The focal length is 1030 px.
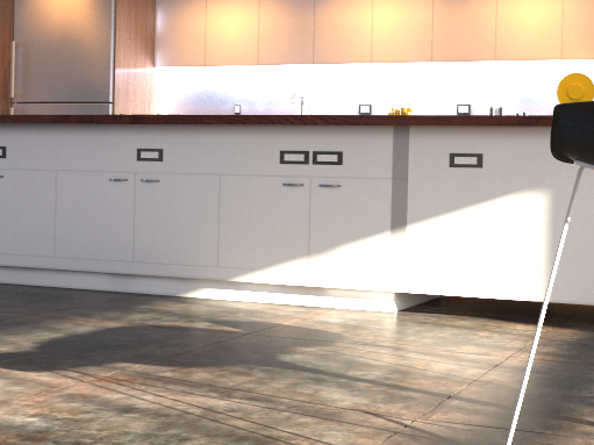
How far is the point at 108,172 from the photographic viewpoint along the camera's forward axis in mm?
5675

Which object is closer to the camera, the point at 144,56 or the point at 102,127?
the point at 102,127

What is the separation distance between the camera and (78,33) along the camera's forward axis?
8.22 metres

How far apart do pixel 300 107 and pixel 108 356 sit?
487cm

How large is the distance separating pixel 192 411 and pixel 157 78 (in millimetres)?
6133

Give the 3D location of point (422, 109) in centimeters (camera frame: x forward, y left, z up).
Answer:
(792, -97, 88)

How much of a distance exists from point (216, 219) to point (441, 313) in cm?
127

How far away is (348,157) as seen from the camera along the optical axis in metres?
5.08

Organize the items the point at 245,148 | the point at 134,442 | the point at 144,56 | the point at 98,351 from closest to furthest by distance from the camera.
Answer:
the point at 134,442, the point at 98,351, the point at 245,148, the point at 144,56

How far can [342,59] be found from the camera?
26.0 ft

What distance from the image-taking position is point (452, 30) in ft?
24.8

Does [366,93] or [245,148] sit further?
[366,93]

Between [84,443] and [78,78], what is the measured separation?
6.04 metres

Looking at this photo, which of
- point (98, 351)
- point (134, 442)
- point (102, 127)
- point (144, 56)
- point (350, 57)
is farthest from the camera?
point (144, 56)

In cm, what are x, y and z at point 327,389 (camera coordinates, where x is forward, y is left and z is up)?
(321, -10, -52)

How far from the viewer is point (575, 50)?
7.18 m

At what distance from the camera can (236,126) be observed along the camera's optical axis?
5.33 m

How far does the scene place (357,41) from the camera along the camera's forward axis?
788cm

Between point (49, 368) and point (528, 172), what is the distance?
7.72 feet

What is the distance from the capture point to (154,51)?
28.4 ft

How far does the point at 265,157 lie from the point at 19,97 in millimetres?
3908

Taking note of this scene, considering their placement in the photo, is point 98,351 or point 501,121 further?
point 501,121

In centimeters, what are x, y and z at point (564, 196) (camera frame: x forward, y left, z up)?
(464, -122, 12)
